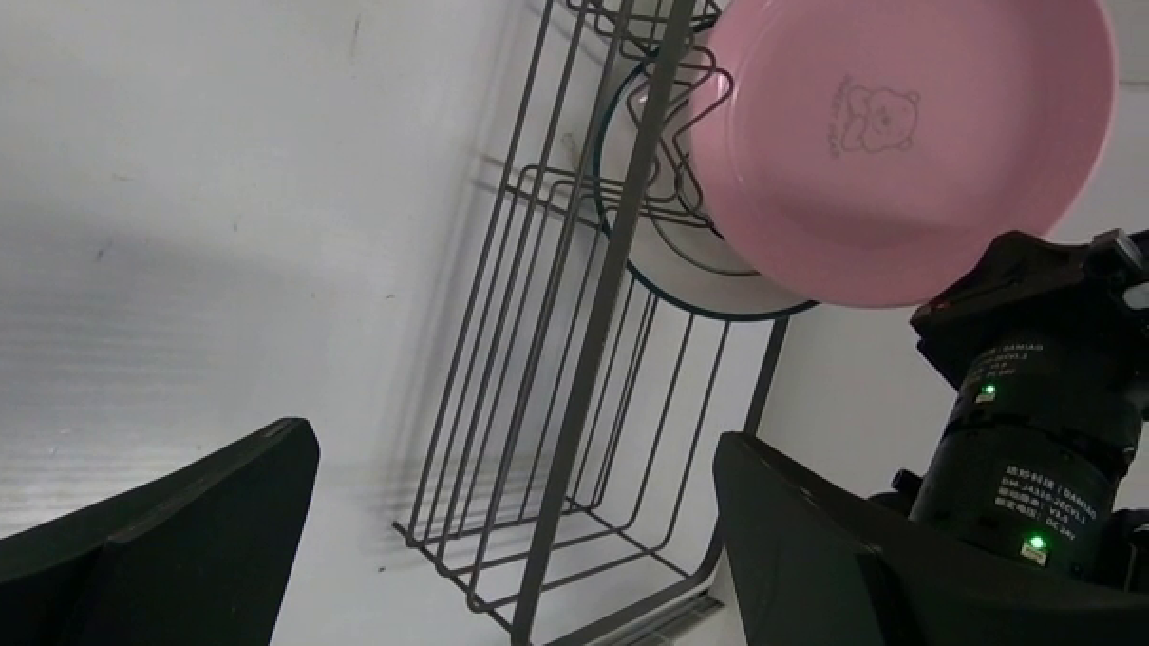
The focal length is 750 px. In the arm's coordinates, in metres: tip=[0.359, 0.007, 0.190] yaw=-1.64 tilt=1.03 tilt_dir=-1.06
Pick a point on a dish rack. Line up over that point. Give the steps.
Dish rack: at (565, 477)
Where the gripper would land: (91, 284)
Gap right in the image ≈ 0.121 m
Gap up in the image ≈ -0.094 m
Image right, in the arm's axes = (cos(yaw), sin(yaw)) = (cos(-1.64), sin(-1.64)) = (-0.069, -0.998)
Image up, in the arm's axes = (-sin(yaw), cos(yaw)) = (0.998, -0.069)
Move = gap right * image right + gap up * image up = 0.121 * (-0.069, -0.998) + (-0.094) * (0.998, -0.069) = (-0.102, -0.114) m
Target = tip + move = (0.359, 0.007) + (-0.102, -0.114) = (0.257, -0.107) m
Distance to move = sqrt((-0.102)^2 + (-0.114)^2) = 0.153 m
Lined up to begin with (within 0.02 m)? 0.153 >= 0.02, so no
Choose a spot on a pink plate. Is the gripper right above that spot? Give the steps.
Pink plate: at (918, 56)
Where the gripper would land: (91, 284)
Gap right in the image ≈ 0.348 m
Gap up in the image ≈ 0.071 m
Image right, in the arm's axes = (cos(yaw), sin(yaw)) = (cos(-1.64), sin(-1.64)) = (-0.069, -0.998)
Image up, in the arm's axes = (-sin(yaw), cos(yaw)) = (0.998, -0.069)
Move = gap right * image right + gap up * image up = 0.348 * (-0.069, -0.998) + 0.071 * (0.998, -0.069) = (0.047, -0.352) m
Target = tip + move = (0.359, 0.007) + (0.047, -0.352) = (0.406, -0.345) m
Distance to move = sqrt(0.047^2 + (-0.352)^2) = 0.355 m
Lined up (within 0.02 m)? 0.355 >= 0.02, so no
